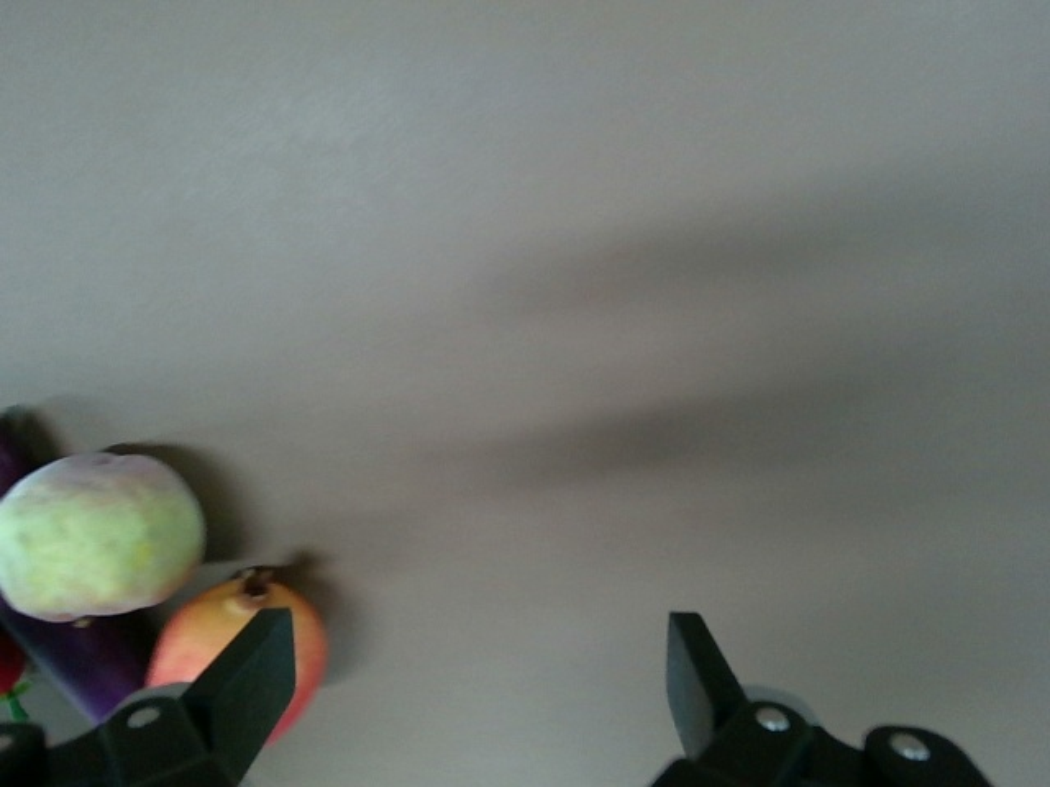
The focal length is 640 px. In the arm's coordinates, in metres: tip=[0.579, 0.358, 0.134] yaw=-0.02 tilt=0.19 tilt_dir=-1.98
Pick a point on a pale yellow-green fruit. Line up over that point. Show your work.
Pale yellow-green fruit: at (100, 528)
Going straight down, the gripper lands at: (523, 441)
Gap right in the image ≈ -0.169 m
Gap up in the image ≈ -0.019 m
Image right, in the arm's axes = (cos(yaw), sin(yaw)) = (cos(-0.02), sin(-0.02)) = (1.000, -0.020)
Image up, in the arm's axes = (-sin(yaw), cos(yaw)) = (0.020, 1.000)
Move = gap right * image right + gap up * image up = -0.169 * (1.000, -0.020) + (-0.019) * (0.020, 1.000) = (-0.169, -0.016) m
Goal = tip + move = (0.579, 0.358) + (-0.169, -0.016) = (0.410, 0.342) m
Length of the move = sqrt((-0.169)^2 + (-0.016)^2) = 0.170 m
Lined up to begin with (within 0.02 m)? 0.170 >= 0.02, so no
